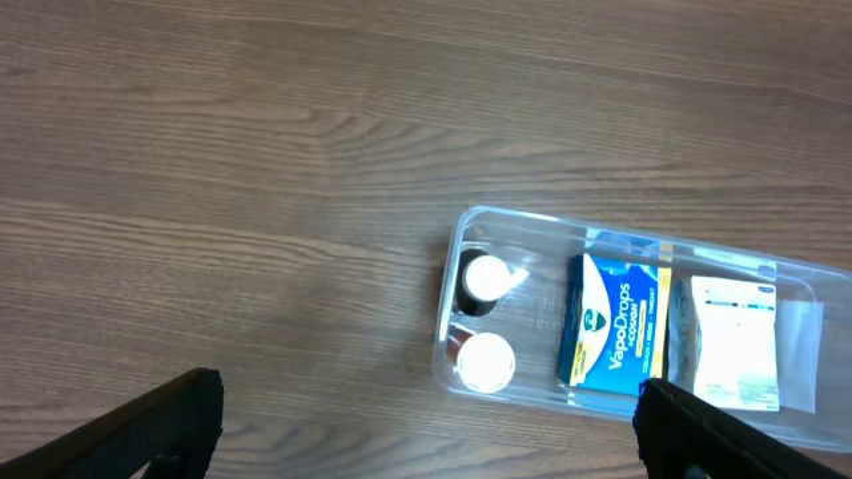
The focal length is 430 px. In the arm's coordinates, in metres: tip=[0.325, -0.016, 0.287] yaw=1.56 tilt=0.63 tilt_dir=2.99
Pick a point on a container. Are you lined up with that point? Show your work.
Container: at (808, 377)
Going straight down, the gripper lands at: (390, 331)
Gap right in the picture ≈ 0.334 m
Gap up in the picture ≈ -0.032 m
Picture right, in the arm's axes = (cos(yaw), sin(yaw)) = (cos(1.56), sin(1.56)) = (0.011, 1.000)
Picture up, in the arm's axes = (-sin(yaw), cos(yaw)) = (-1.000, 0.011)
Move = gap right × picture right + gap up × picture up = 0.334 × (0.011, 1.000) + (-0.032) × (-1.000, 0.011) = (0.036, 0.334) m
Goal = tip + move = (0.325, -0.016) + (0.036, 0.334) = (0.361, 0.318) m
Distance to move = √(0.036² + 0.334²) = 0.336 m
Lined up (within 0.02 m)? 0.336 ≥ 0.02, so no
